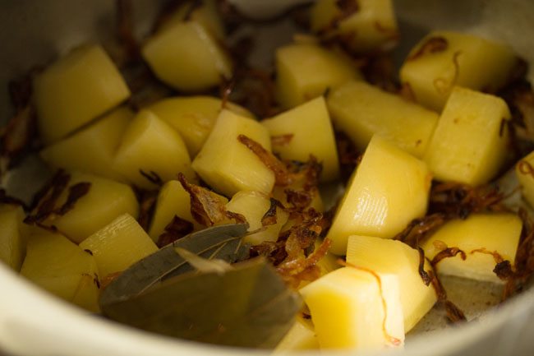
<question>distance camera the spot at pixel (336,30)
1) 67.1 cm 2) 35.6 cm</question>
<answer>2</answer>
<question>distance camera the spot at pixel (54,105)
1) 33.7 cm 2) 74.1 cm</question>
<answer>1</answer>
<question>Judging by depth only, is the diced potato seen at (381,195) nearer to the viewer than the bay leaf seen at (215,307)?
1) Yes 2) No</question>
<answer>2</answer>
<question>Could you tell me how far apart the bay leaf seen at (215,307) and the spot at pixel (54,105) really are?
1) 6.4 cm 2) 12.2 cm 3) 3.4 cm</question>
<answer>2</answer>
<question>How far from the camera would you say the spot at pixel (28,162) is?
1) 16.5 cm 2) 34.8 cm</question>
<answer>2</answer>
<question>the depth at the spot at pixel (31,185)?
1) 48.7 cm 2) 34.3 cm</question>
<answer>2</answer>
